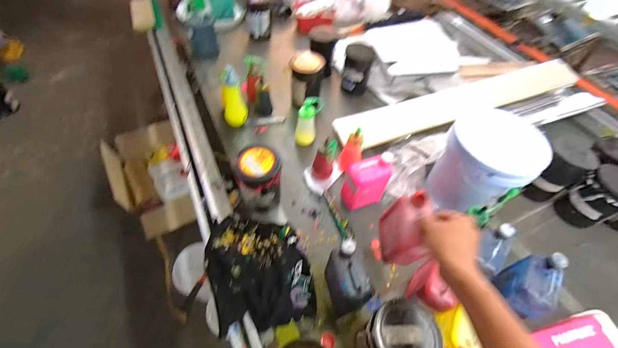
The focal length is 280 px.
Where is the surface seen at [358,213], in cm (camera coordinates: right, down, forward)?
(13.3, 10.6, 75.2)

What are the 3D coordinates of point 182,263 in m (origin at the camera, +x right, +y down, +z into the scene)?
(-0.519, 0.367, 1.160)

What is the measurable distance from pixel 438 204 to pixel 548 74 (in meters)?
0.774

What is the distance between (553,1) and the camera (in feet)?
4.965

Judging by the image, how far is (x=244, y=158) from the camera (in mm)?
643

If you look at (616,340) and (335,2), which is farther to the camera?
(335,2)

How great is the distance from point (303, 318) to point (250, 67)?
2.356 ft

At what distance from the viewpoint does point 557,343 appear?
54.6cm

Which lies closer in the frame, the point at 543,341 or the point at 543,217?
the point at 543,341

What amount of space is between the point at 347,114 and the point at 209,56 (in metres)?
0.580

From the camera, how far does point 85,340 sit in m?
1.281

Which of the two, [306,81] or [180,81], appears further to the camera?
[180,81]

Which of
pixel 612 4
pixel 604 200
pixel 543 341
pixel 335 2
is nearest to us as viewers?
pixel 543 341

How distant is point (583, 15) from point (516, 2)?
2.897 feet

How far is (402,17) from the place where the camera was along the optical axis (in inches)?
52.66

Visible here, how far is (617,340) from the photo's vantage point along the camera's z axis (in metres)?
0.577

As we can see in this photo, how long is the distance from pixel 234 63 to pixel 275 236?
2.684ft

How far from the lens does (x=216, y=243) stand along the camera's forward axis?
24.14 inches

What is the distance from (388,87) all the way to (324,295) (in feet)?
2.555

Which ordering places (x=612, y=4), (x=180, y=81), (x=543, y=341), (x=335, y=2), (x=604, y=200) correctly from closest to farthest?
1. (x=543, y=341)
2. (x=604, y=200)
3. (x=180, y=81)
4. (x=335, y=2)
5. (x=612, y=4)

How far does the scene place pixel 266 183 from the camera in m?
0.645

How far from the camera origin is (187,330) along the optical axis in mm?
1177

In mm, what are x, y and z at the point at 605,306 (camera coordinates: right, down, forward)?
(707, 316, 673)
